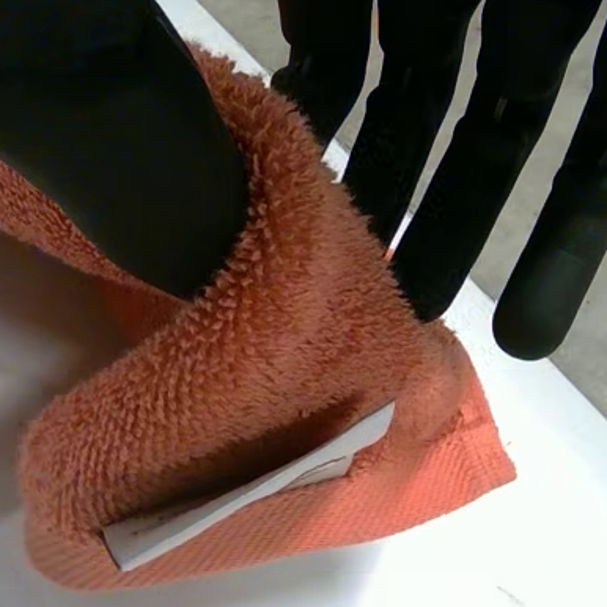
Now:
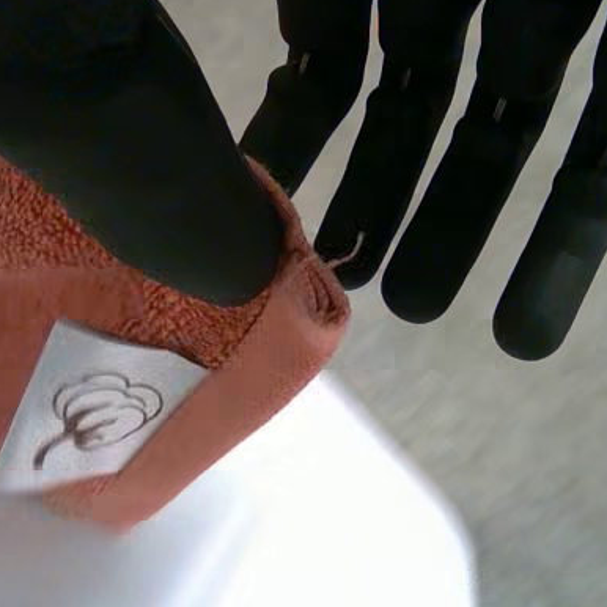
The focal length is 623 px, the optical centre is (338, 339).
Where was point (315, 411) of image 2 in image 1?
[582, 424]
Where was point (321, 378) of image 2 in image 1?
[574, 393]
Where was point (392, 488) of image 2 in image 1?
out of view
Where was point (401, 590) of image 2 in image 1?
out of view
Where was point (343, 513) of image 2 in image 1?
out of view
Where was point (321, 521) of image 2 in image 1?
out of view
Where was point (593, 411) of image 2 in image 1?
out of view
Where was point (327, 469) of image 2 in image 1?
out of view
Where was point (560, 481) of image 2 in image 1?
out of view
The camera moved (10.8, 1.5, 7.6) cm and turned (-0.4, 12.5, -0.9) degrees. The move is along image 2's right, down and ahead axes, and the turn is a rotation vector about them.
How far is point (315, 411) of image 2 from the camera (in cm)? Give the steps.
Same point in image 1: (582, 424)
Lens distortion: small
Without the rotation = (582, 424) rotated by (0.4, -12.5, 0.9) degrees = (434, 417)
Disparity in x = 434 - 315 = 119 px
Pixels from centre = 434 - 338 = 96 px
Depth = (focal length × move right - pixels from centre × move ahead) / disparity = (623 × 10.8 - 96 × 7.6) / 119 = (6728.4 - 729.6) / 119 = 5998.8 / 119 = 50.4 cm
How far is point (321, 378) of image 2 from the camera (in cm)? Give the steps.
Same point in image 1: (574, 393)
Lens distortion: small
Without the rotation = (574, 393) rotated by (0.4, -12.5, 0.9) degrees = (427, 388)
Disparity in x = 427 - 321 = 106 px
Pixels from centre = 427 - 338 = 89 px
Depth = (focal length × move right - pixels from centre × move ahead) / disparity = (623 × 10.8 - 89 × 7.6) / 106 = (6728.4 - 676.4) / 106 = 6052 / 106 = 57.1 cm
